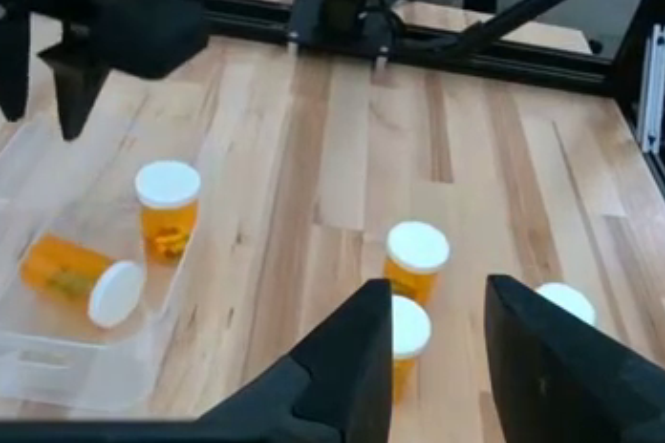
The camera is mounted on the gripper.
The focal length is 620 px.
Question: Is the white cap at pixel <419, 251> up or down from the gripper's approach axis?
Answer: In the gripper frame, the vertical direction toward the white cap at pixel <419, 251> is down.

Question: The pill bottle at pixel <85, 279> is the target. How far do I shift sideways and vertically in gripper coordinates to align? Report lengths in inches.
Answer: Shift 8.4 in to the left and 5.4 in down.

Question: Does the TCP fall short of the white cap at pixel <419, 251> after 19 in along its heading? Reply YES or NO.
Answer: NO

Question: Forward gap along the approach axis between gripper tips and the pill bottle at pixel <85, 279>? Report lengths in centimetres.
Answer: That'd be 27.1 cm.

